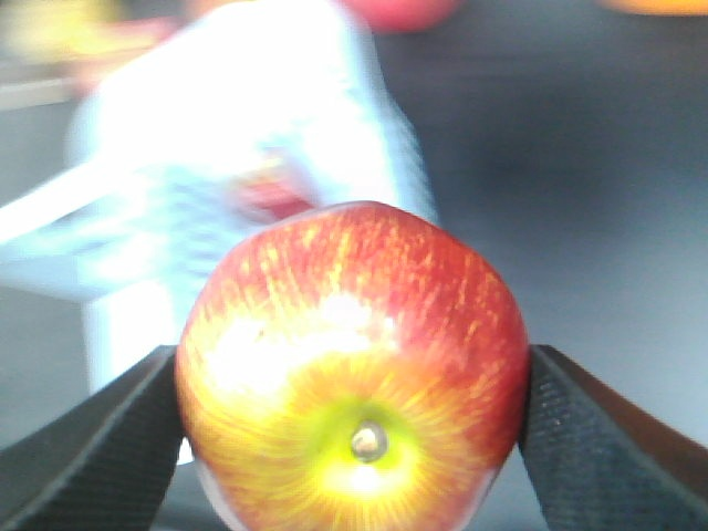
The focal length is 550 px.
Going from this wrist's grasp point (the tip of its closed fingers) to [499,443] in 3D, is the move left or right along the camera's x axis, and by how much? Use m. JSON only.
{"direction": "right", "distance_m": 0.025}

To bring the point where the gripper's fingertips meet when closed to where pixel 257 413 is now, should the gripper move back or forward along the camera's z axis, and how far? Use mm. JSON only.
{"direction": "back", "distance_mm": 24}

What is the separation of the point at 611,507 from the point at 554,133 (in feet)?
1.311

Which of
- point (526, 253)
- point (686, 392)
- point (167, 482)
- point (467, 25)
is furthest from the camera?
point (467, 25)

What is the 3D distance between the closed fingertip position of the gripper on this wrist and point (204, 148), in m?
0.294

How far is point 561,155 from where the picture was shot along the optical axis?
0.415m

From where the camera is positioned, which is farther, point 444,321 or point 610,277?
point 610,277

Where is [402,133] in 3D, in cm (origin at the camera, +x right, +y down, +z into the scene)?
(4.6, -10.6, 49.9)

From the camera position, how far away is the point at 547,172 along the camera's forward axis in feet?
1.368

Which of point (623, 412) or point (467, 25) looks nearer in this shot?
point (623, 412)

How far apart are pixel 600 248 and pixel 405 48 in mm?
254

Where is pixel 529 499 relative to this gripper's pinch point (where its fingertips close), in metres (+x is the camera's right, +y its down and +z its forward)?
(0.095, 0.103, 0.175)

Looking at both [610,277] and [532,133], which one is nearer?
[610,277]

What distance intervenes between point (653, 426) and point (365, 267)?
5.5 centimetres

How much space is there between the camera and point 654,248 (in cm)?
36.2

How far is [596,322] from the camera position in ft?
1.203

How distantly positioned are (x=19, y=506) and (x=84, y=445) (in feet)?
0.056

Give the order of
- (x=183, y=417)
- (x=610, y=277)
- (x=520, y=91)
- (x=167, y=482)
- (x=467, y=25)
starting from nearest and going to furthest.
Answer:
(x=183, y=417) < (x=167, y=482) < (x=610, y=277) < (x=520, y=91) < (x=467, y=25)

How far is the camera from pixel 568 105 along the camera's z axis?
0.424 meters

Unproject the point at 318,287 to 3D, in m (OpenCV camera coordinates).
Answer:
(-0.006, 0.007, 0.105)

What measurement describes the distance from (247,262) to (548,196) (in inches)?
13.50

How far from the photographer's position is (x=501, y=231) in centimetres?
42.1

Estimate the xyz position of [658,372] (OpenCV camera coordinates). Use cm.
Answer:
(18.9, 7.5, 34.0)

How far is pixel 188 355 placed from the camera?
0.108 metres

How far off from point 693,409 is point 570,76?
10.00 inches

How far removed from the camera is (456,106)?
479mm

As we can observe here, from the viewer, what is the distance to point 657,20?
40.7 cm
